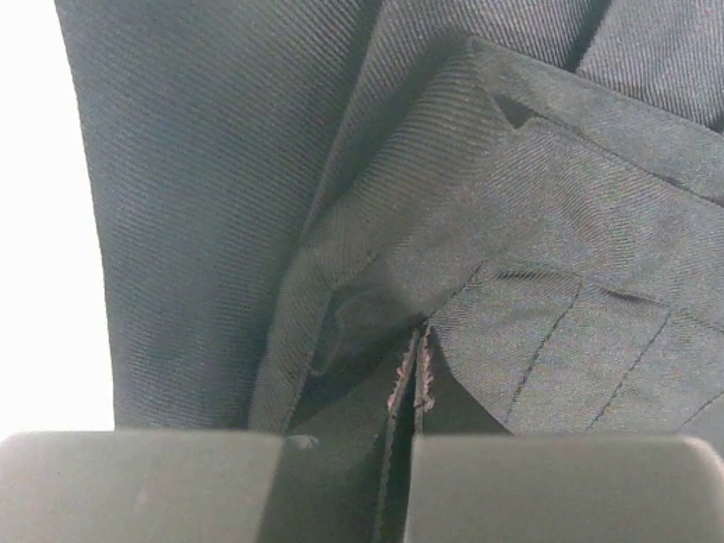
- Could you estimate how far the fabric at pixel column 551, row 257 is from the fingertips of the gripper? I need it in metres. Use a full sentence.
- The distance from the fingertips to the fabric at pixel column 551, row 257 is 0.042m.
